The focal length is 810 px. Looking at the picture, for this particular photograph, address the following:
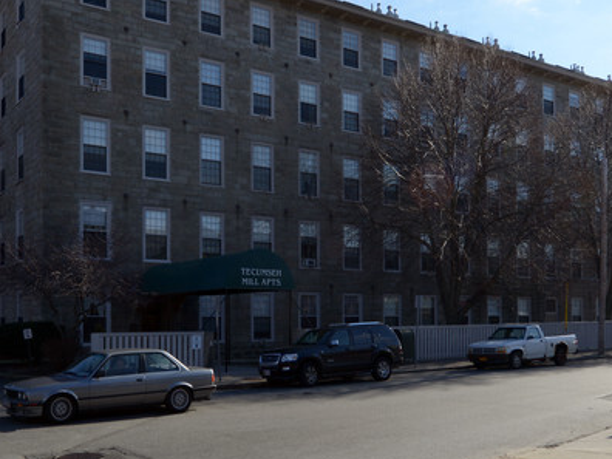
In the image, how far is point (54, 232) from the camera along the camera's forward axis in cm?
2817

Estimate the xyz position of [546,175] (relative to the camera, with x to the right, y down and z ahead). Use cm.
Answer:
(956, -216, 3208)

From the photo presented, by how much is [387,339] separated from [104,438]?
478 inches

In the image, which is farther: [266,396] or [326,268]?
[326,268]

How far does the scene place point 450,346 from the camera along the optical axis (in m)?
32.7

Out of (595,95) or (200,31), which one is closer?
(200,31)

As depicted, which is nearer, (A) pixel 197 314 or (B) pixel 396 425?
(B) pixel 396 425

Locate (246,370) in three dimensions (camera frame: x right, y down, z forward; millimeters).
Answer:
(-1965, 4636, 26872)

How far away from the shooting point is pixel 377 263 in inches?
1497

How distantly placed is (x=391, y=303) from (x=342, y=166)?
23.3 feet

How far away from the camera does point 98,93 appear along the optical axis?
29623 mm

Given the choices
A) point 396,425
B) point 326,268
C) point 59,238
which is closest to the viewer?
point 396,425

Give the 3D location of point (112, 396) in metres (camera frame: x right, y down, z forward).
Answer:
(-3.73, 3.20, 15.65)

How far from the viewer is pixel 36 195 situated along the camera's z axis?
94.8 ft

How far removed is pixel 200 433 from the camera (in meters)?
13.7

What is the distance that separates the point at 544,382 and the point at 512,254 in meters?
10.3

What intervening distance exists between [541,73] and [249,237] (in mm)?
22239

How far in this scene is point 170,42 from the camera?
3165 cm

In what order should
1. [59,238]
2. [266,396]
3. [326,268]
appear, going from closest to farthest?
[266,396] → [59,238] → [326,268]

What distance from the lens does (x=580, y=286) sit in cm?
4996

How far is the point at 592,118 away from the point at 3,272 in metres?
28.2

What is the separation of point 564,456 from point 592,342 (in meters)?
30.7

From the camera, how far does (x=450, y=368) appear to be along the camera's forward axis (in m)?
28.9
